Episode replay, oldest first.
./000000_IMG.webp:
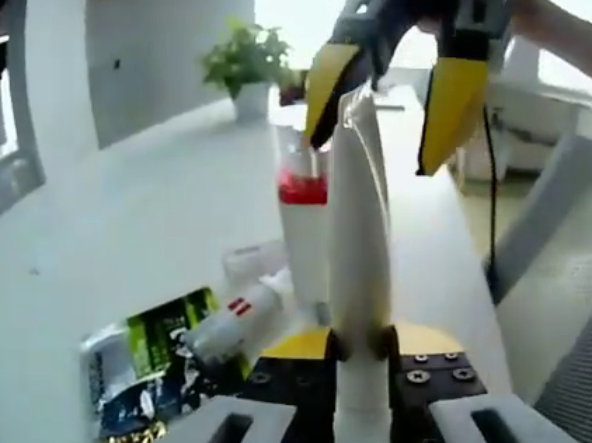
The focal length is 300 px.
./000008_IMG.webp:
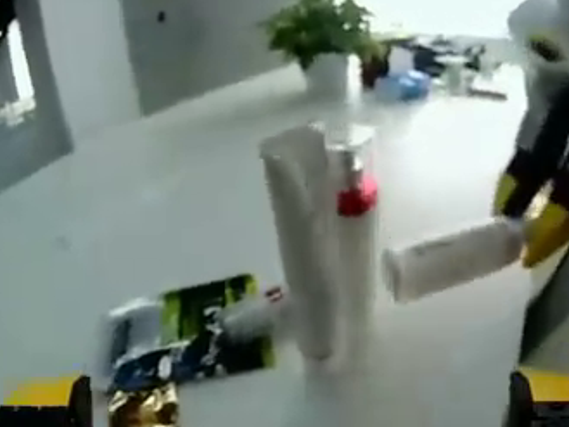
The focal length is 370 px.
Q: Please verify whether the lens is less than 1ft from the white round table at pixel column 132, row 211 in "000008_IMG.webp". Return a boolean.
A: false
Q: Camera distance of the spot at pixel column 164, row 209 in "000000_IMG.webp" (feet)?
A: That's 1.5ft.
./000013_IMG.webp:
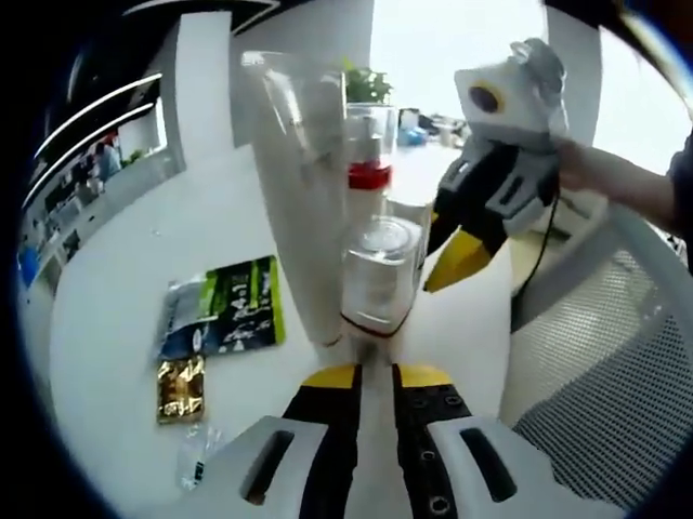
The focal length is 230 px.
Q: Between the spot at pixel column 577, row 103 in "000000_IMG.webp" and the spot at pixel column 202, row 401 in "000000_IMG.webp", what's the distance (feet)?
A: ~8.9ft
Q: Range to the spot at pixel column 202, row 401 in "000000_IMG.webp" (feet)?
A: It's 0.6ft away.
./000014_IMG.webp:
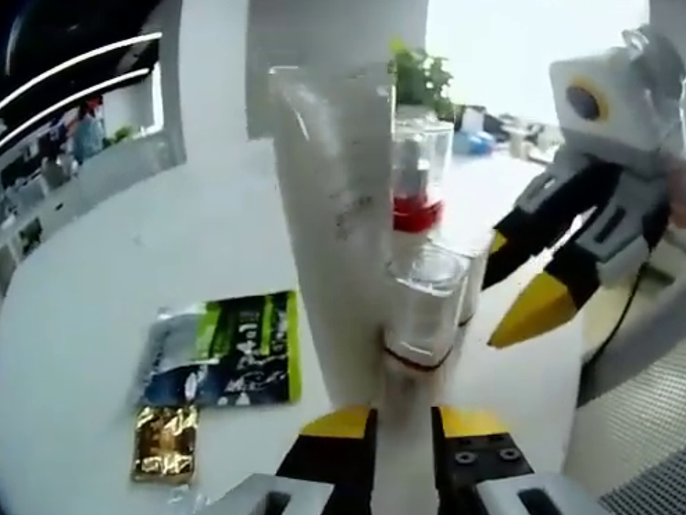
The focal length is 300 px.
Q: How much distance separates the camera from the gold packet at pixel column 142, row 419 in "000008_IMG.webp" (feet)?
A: Around 0.8ft.
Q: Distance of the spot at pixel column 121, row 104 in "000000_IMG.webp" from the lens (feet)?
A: Close to 8.1ft.
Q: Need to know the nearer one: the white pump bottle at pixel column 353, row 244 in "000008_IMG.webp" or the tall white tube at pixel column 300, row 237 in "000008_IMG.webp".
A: Looks like the tall white tube.
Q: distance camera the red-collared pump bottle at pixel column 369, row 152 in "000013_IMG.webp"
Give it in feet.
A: Maybe 0.4ft.
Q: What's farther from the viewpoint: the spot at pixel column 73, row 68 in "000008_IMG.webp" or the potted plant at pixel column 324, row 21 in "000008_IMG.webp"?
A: The spot at pixel column 73, row 68 in "000008_IMG.webp" is further away.
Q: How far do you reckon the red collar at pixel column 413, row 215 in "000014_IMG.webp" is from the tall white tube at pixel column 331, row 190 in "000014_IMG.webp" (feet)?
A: Around 0.2ft, point to point.
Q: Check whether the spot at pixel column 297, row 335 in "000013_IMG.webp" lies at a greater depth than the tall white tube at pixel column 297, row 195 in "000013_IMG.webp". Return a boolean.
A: true
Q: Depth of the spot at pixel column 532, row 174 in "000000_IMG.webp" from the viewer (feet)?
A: Roughly 6.0ft from the viewpoint.
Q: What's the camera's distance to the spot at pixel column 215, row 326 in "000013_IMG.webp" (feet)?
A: The camera is 0.6ft from the spot at pixel column 215, row 326 in "000013_IMG.webp".
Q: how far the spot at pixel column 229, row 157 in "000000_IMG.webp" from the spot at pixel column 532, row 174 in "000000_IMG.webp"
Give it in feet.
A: Looks like 7.8ft.
